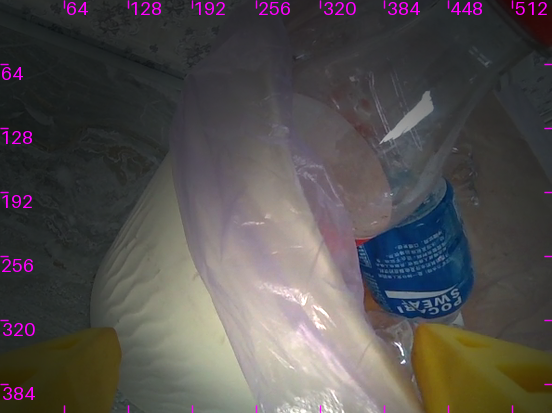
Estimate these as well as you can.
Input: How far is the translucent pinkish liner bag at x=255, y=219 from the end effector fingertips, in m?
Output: About 0.033m.
